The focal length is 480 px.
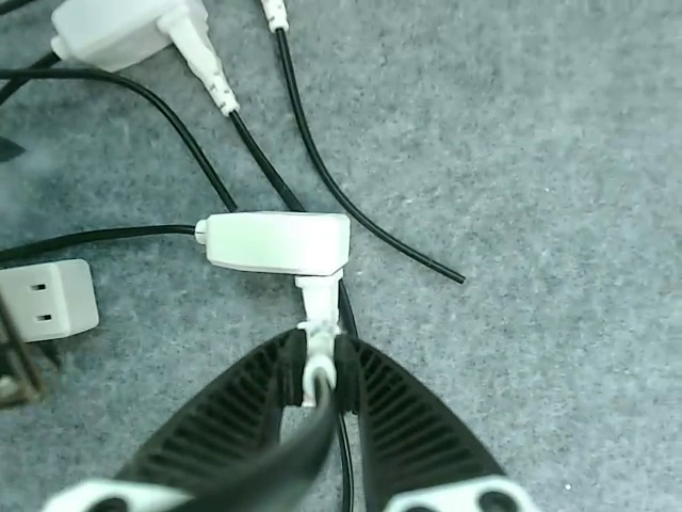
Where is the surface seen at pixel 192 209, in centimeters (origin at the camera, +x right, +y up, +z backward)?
(-6.6, 1.9, -19.7)

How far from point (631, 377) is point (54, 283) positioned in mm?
225

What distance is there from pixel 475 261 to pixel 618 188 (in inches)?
2.41

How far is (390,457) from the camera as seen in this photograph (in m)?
0.085

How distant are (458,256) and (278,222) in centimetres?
7.4

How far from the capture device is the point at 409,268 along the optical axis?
0.193 meters

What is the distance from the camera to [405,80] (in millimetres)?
190

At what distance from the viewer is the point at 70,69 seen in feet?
0.590

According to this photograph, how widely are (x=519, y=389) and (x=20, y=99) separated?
0.777ft

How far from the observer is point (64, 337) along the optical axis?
184 mm

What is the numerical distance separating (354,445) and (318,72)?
15.2cm

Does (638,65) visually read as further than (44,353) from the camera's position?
No

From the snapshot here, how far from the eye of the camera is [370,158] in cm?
19.2

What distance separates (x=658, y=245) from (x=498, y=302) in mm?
65

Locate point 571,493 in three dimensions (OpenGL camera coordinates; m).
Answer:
(0.088, -0.096, -0.195)

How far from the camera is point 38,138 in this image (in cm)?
20.0

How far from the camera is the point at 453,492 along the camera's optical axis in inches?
2.87

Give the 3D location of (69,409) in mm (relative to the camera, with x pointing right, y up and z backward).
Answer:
(-121, -65, -206)

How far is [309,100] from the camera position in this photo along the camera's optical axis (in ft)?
0.631
